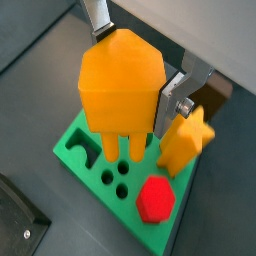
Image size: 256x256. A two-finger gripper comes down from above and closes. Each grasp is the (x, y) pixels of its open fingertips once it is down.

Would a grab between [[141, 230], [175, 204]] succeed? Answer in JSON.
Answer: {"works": true}

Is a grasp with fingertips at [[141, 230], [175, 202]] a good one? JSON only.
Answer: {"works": true}

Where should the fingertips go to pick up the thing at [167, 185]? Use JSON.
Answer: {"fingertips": [[141, 175], [165, 229]]}

